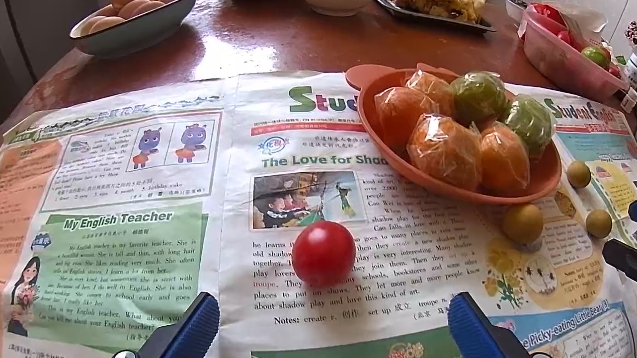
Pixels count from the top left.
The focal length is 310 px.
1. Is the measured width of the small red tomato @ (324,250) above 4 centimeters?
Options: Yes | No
No
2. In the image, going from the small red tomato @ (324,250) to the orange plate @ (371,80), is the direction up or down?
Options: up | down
up
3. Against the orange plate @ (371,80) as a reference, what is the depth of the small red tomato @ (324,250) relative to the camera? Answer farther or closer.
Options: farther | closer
closer
